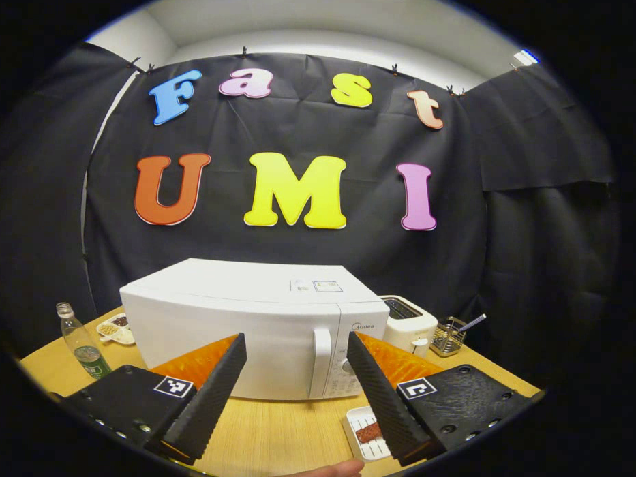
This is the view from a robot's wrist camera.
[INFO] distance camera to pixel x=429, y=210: 75 centimeters
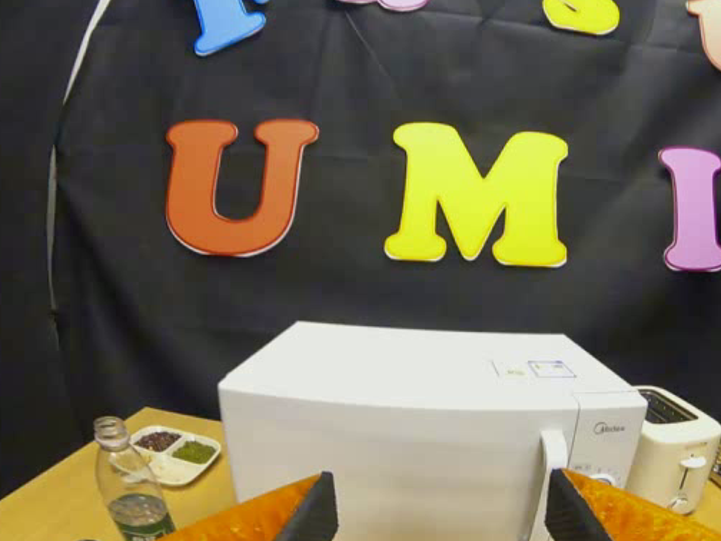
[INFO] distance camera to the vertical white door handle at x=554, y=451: 33 centimeters
